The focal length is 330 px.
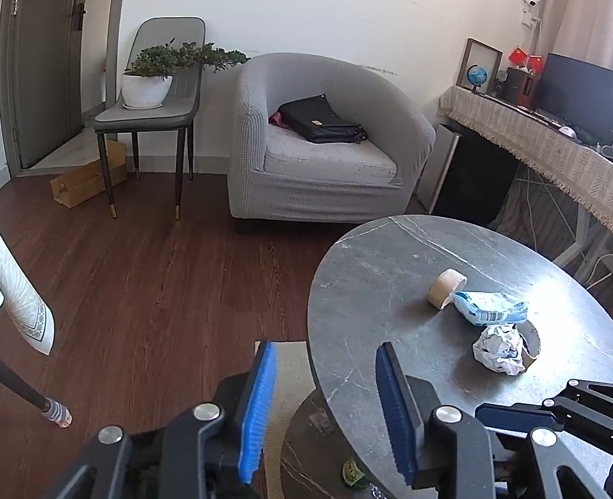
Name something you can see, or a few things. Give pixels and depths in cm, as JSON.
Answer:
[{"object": "round grey marble table", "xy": [382, 276], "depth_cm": 35.3}, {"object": "plant", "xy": [150, 87], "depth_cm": 107.8}, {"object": "crumpled white paper ball", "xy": [499, 349], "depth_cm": 24.3}, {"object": "grey armchair", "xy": [332, 164], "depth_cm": 109.3}, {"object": "cardboard tape roll", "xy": [447, 288], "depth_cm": 30.1}]

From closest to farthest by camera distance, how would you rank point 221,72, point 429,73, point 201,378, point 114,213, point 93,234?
point 201,378
point 93,234
point 114,213
point 221,72
point 429,73

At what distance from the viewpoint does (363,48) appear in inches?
55.15

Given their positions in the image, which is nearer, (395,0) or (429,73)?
(395,0)

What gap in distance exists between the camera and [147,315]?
34.99 inches

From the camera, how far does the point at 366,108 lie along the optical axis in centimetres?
130.9

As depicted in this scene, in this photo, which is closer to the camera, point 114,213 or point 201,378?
point 201,378

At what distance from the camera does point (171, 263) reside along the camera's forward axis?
1.08 metres

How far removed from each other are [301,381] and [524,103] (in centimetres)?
178.7

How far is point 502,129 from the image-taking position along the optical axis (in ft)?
3.89

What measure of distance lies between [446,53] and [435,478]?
1890 millimetres

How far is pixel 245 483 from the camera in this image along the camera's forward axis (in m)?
0.07

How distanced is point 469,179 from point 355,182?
82.2cm

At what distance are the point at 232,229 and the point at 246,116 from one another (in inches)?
19.79

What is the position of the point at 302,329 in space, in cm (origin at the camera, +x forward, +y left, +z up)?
(94.6, 1.4, -23.1)

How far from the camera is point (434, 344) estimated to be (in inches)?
11.10

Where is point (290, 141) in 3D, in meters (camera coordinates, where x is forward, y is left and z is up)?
(1.170, 0.060, 0.396)

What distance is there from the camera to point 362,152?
119.7 centimetres
